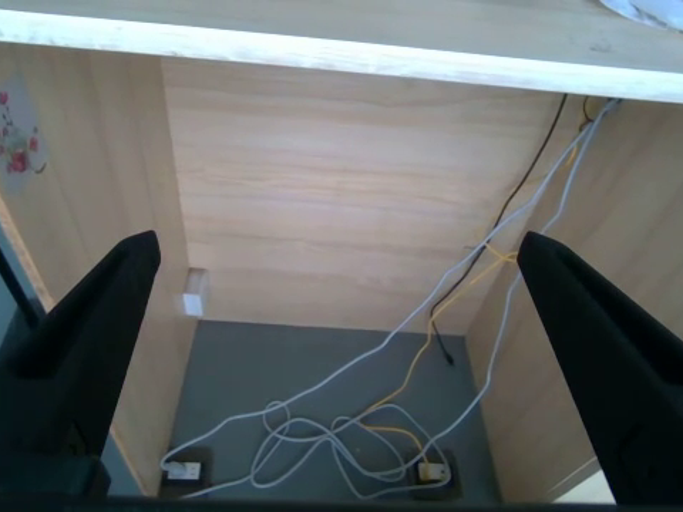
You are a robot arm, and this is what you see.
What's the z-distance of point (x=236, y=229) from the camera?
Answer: About 1029 mm.
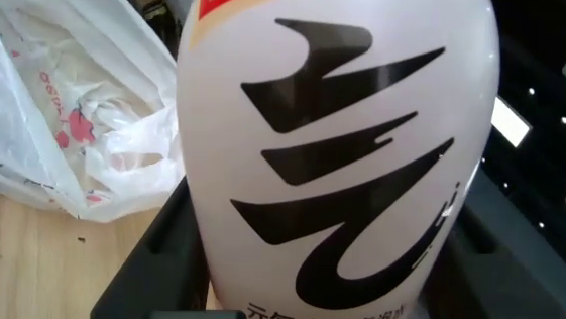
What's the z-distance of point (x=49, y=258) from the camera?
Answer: About 225 mm.
